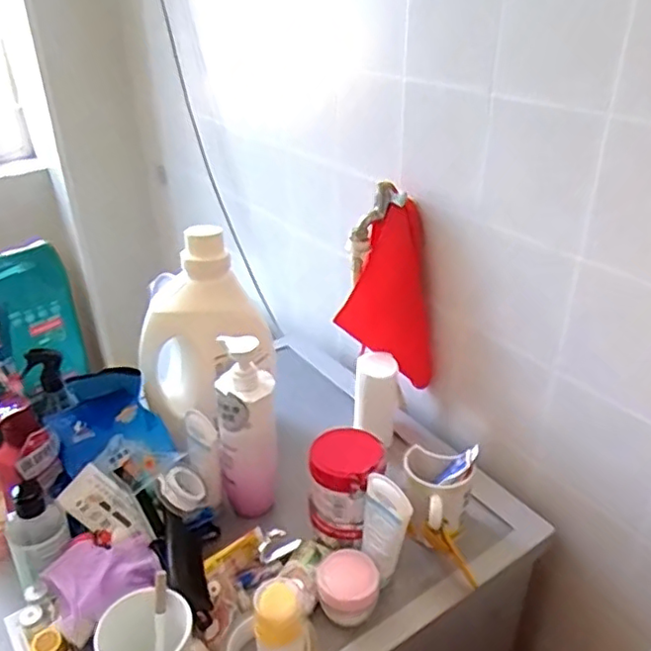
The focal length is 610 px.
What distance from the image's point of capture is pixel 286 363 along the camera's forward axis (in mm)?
1084

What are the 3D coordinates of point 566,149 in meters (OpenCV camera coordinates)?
(0.251, -0.183, 0.639)

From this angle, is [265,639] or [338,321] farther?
[338,321]

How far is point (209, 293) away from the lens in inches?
31.05

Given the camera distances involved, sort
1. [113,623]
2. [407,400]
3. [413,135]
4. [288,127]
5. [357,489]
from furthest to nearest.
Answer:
[288,127] → [407,400] → [413,135] → [357,489] → [113,623]

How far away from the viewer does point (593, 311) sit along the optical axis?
0.676 metres

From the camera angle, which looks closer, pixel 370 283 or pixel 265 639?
pixel 265 639

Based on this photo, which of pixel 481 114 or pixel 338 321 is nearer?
pixel 481 114

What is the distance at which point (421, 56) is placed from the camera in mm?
763

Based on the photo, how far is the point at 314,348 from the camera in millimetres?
1124

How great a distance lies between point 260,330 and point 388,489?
0.314 meters

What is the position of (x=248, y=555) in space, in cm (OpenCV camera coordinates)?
(-8.5, 25.5, 68.2)

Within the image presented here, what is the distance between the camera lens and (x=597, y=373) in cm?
69.2

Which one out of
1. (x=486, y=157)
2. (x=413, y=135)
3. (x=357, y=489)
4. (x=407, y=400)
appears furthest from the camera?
(x=407, y=400)

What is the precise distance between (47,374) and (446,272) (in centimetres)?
54.9

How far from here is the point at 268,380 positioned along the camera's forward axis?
27.91 inches

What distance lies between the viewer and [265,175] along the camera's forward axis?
4.063 feet

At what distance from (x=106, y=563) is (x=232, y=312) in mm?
336

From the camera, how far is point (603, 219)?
24.84 inches

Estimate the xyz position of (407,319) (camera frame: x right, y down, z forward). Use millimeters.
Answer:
(118, -9, 889)

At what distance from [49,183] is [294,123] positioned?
2.904ft

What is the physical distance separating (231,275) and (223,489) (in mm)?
267

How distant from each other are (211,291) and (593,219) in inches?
17.89
